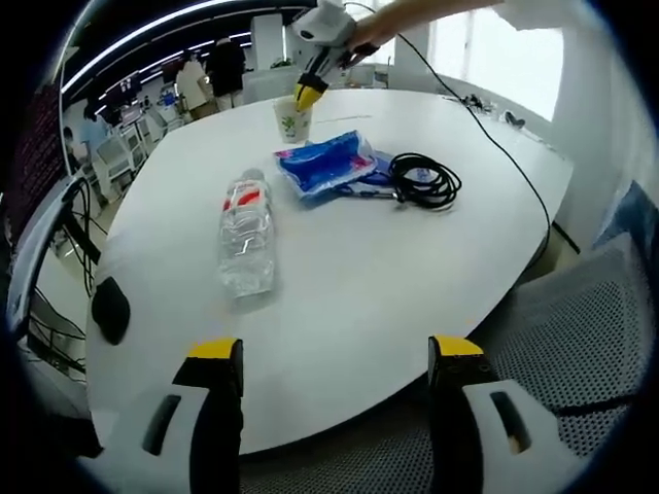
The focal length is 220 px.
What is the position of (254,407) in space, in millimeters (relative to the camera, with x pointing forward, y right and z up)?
(123, -62, -123)

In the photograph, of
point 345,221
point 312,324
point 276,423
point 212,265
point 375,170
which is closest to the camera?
point 276,423

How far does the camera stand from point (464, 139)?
0.499 m

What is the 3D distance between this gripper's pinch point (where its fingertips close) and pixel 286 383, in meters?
0.067

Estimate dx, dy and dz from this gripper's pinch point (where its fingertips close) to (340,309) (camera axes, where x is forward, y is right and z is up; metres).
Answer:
(0.058, 0.006, -0.005)

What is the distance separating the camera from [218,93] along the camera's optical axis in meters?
1.832

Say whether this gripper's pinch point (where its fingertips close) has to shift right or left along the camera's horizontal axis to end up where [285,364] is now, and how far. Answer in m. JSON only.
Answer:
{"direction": "left", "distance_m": 0.037}

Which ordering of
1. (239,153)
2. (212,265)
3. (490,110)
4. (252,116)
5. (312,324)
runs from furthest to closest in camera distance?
(490,110) → (252,116) → (239,153) → (212,265) → (312,324)

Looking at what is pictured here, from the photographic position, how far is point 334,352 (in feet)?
0.514

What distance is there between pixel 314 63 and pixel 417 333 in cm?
39.6

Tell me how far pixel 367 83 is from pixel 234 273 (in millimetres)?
3274

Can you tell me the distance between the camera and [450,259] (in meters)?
0.216

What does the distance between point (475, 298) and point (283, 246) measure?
8.24 inches

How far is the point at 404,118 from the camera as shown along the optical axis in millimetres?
577

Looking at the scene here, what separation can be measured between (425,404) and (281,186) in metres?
0.318

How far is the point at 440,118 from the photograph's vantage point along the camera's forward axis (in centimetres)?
63.9

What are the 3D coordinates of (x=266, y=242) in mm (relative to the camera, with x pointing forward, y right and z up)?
(194, -65, 3)

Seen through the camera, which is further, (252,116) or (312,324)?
(252,116)

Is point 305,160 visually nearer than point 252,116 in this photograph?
Yes

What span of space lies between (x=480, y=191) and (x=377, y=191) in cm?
19.9

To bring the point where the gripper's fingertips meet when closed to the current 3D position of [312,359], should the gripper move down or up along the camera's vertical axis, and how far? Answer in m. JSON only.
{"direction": "down", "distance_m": 0.039}

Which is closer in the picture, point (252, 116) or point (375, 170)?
point (375, 170)

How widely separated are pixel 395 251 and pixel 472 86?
106.90 inches

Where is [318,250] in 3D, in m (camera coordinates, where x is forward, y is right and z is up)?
(0.227, -0.018, -0.005)

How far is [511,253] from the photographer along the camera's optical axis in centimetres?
21.9

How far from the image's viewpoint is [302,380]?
14.1 centimetres

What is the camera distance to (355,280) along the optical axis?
202 mm
